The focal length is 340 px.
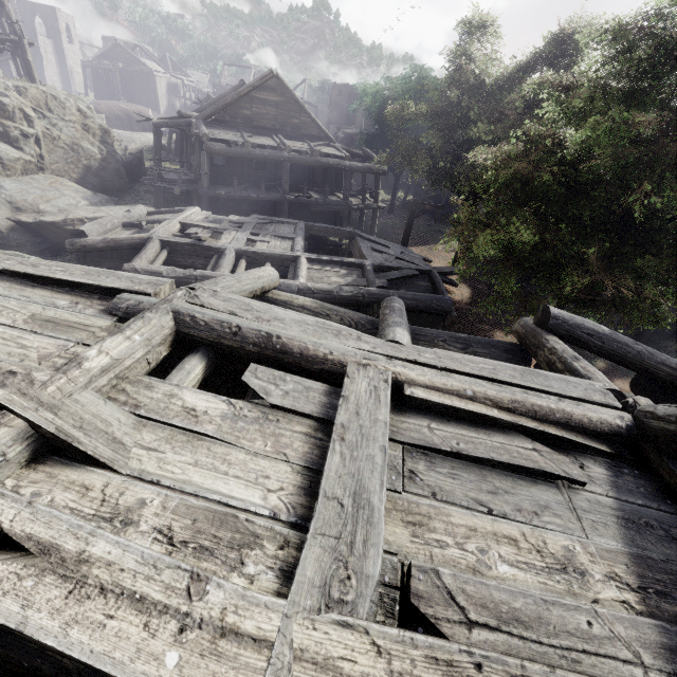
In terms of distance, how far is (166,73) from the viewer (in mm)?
54875

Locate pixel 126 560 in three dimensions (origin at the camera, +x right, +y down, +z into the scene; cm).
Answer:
(-93, 97, 148)

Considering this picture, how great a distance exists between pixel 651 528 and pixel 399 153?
74.9 ft

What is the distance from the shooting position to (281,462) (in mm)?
2230

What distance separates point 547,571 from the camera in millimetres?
1856

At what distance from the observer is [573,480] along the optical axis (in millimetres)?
2428

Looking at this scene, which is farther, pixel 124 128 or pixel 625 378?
pixel 124 128

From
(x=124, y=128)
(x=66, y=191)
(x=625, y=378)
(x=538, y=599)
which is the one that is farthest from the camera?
(x=124, y=128)

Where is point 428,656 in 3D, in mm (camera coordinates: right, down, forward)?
(364, 1279, 1362)

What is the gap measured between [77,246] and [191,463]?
11239mm

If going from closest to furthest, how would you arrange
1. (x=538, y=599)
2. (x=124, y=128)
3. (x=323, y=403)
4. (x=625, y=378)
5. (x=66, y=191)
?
1. (x=538, y=599)
2. (x=323, y=403)
3. (x=625, y=378)
4. (x=66, y=191)
5. (x=124, y=128)

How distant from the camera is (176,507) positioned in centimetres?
183

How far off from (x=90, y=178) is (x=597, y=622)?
28254mm

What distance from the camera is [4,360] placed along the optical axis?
2500mm

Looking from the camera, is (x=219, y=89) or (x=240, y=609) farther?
(x=219, y=89)

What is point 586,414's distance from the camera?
9.39 feet

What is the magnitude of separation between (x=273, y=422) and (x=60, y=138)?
2566 cm

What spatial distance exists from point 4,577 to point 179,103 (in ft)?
250

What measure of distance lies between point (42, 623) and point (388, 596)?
4.55 ft

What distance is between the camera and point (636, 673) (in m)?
1.48

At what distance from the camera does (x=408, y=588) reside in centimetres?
164

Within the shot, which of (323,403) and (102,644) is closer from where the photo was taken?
(102,644)

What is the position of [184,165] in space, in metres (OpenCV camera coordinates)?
(-13.51, -15.18, 29.72)
